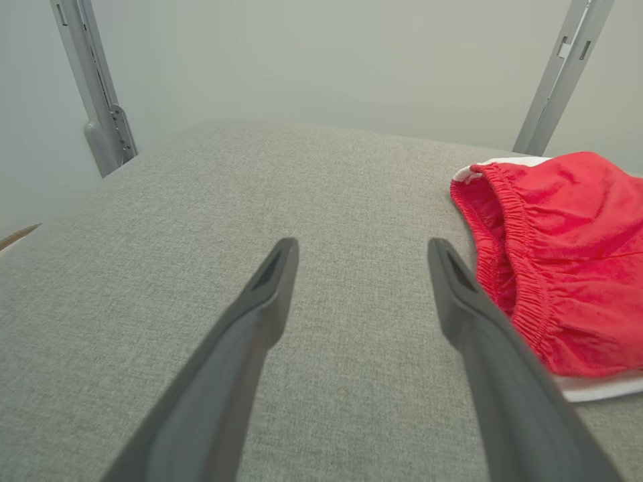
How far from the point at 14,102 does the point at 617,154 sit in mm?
1206

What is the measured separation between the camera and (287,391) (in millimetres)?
179

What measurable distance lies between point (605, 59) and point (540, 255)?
2.153 feet

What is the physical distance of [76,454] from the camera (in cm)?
16.1

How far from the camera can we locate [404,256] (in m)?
0.248

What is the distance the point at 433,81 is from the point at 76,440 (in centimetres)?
75.7

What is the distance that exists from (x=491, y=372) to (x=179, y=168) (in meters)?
0.359

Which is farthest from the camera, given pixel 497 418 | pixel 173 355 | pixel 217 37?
pixel 217 37

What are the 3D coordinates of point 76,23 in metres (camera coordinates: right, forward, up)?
(-0.495, 0.655, 0.440)

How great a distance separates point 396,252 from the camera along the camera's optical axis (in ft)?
0.823

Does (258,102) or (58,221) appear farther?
(258,102)

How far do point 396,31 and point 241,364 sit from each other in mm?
728

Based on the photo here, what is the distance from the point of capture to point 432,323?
8.14 inches

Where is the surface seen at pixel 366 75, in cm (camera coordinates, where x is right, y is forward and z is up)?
(9.7, 68.5, 35.8)

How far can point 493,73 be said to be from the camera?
2.070ft

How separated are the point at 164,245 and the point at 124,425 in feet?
0.417

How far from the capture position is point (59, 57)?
2.012 ft

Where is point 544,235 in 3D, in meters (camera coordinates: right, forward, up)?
(0.167, 0.229, 0.004)

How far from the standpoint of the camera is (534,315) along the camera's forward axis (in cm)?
16.8

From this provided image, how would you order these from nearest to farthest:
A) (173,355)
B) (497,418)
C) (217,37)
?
(497,418), (173,355), (217,37)

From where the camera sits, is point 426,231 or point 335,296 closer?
point 335,296

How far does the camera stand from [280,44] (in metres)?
0.678

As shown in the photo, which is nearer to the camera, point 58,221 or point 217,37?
point 58,221
